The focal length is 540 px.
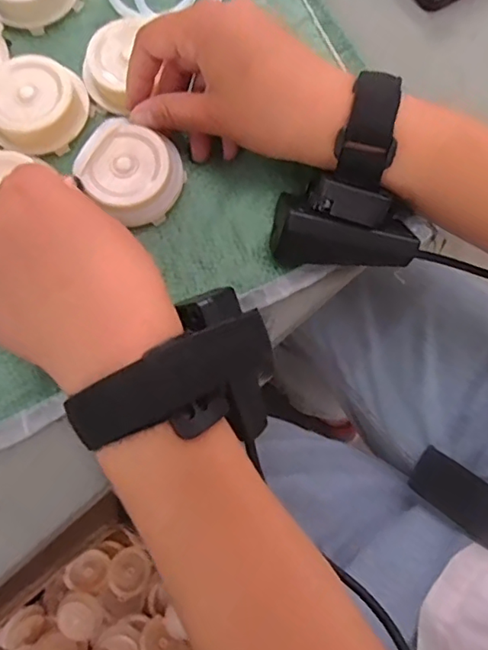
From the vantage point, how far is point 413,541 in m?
0.353

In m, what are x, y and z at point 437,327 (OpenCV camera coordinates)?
(0.154, 0.002, 0.428)

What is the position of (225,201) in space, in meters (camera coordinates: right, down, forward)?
(-0.010, -0.069, 0.299)

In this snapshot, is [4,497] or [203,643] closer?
[203,643]

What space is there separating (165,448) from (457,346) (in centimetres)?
29.0

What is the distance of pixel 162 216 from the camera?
0.974ft

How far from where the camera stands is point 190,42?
0.246m

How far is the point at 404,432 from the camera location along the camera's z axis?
43.0cm

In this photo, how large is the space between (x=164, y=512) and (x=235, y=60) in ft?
0.641

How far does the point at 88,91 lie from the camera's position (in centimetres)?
30.8

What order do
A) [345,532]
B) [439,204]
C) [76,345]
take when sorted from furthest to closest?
[345,532] → [439,204] → [76,345]

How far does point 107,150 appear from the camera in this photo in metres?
0.285

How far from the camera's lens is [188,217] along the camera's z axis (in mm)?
300

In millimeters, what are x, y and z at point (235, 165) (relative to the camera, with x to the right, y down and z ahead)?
(-5, -91, 304)

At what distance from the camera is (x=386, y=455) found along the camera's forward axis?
18.35 inches

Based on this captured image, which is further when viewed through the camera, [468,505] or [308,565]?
[468,505]

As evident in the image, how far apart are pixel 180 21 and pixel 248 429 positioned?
0.193 metres

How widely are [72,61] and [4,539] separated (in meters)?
0.265

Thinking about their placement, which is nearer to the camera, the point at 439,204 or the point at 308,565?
the point at 308,565

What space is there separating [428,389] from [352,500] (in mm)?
102

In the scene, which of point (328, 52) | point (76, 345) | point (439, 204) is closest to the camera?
point (76, 345)

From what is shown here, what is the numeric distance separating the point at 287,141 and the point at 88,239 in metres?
0.108

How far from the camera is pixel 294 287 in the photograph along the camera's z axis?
28.3 cm
